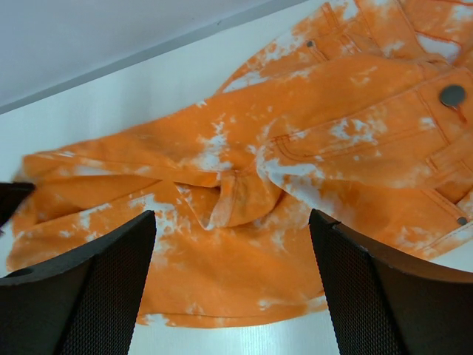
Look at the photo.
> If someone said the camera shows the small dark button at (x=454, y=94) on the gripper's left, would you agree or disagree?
disagree
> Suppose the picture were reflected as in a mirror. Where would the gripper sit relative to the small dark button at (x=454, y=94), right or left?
right
